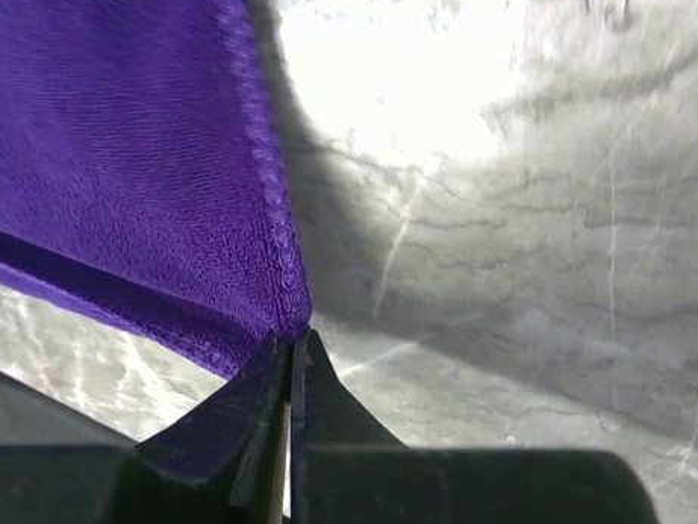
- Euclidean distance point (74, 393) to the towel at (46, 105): 16.1 cm
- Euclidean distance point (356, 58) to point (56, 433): 28.8 cm
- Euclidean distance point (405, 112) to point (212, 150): 5.1 cm
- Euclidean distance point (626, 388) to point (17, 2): 17.5 cm
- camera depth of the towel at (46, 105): 16.6 cm
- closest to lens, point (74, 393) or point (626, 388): point (626, 388)
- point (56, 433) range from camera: 31.5 cm
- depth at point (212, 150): 14.5 cm
